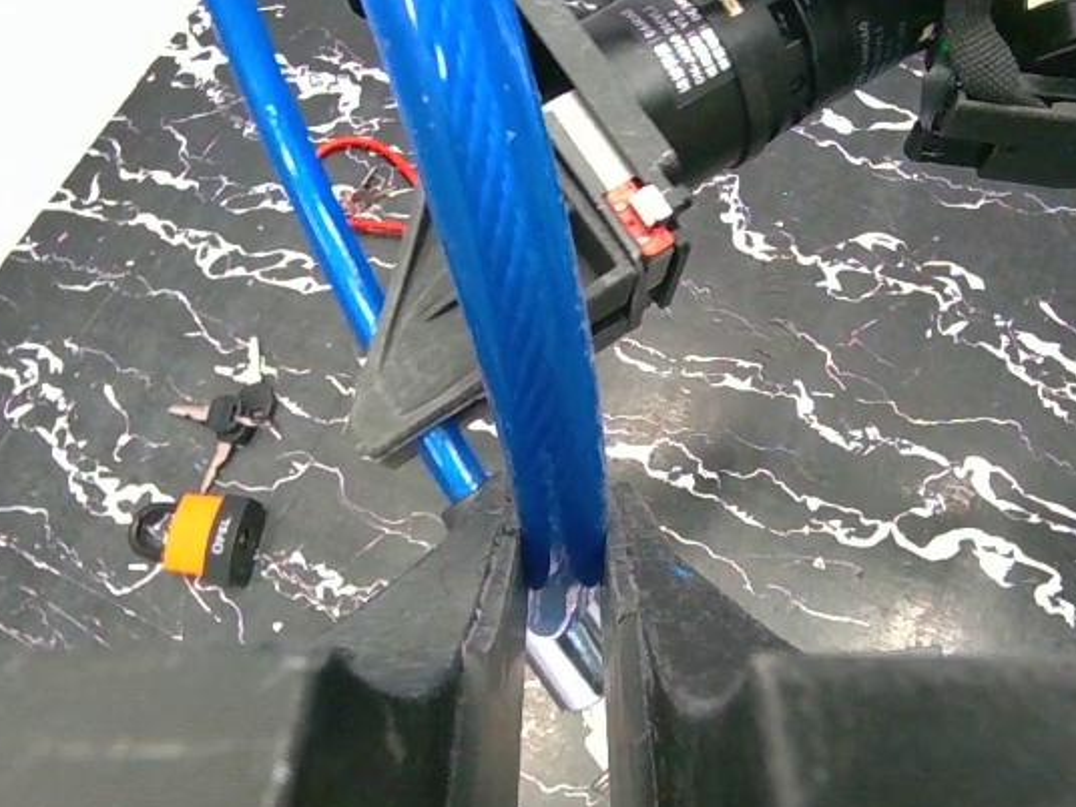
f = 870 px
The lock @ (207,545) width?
0.043 m.
